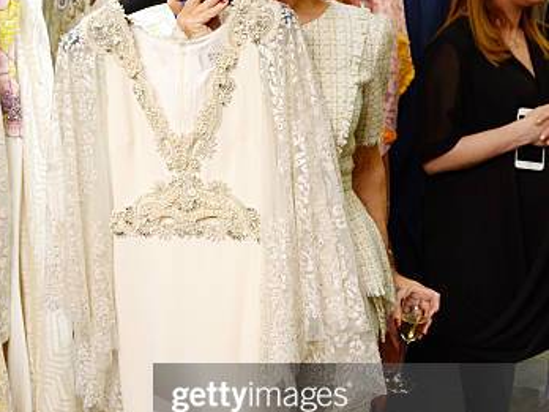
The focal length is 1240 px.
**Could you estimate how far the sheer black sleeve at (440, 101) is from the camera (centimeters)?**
280.7 cm

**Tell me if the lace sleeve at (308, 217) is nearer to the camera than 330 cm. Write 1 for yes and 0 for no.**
1

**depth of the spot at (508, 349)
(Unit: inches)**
115.5 in

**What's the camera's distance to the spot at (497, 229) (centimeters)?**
285.5 cm

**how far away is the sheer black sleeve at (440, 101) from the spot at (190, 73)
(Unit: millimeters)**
825 mm

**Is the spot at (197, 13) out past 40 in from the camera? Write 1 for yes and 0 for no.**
1

